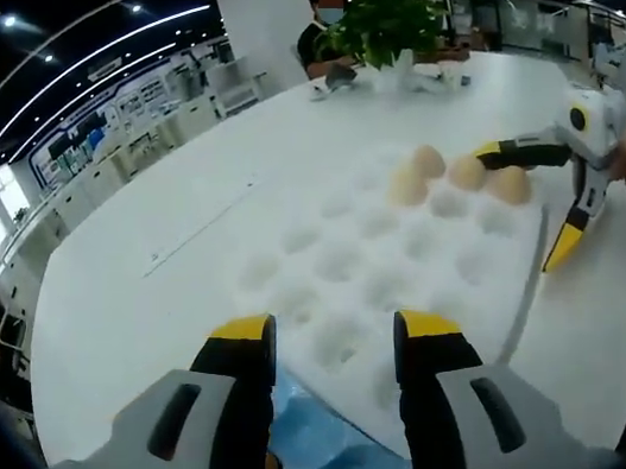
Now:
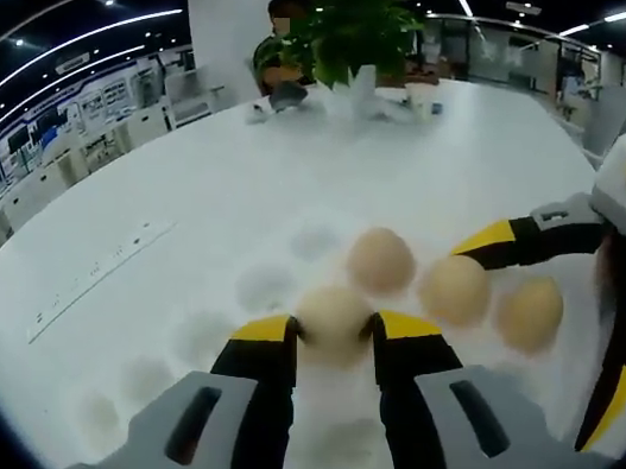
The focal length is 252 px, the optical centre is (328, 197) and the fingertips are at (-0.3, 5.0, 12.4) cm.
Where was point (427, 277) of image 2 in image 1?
[451, 169]
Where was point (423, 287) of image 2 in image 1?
[449, 174]
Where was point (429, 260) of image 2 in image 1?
[453, 162]
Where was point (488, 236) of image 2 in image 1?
[484, 149]
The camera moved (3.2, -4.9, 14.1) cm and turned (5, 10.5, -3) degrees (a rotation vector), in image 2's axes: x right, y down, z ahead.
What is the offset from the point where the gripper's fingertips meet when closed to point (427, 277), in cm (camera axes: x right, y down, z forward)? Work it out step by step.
Match in image 1: (451, 169)
Lens distortion: too large to triangulate
Estimated depth ≈ 13.1 cm
Right of the camera ≈ 5.6 cm
Down from the camera ≈ 4.5 cm
From the fingertips = (right, down, depth) − fingertips = (5.6, 4.5, 13.1) − (-0.3, 5.0, 12.4) = (5.9, -0.5, 0.7) cm
Between the fingers? no
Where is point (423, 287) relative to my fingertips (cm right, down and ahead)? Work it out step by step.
Match in image 1: (449, 174)
Lens distortion: too large to triangulate
Estimated depth ≈ 13.0 cm
Right of the camera ≈ 5.4 cm
Down from the camera ≈ 5.1 cm
From the fingertips = (right, down, depth) − fingertips = (5.4, 5.1, 13.0) − (-0.3, 5.0, 12.4) = (5.7, 0.1, 0.6) cm
Between the fingers? no
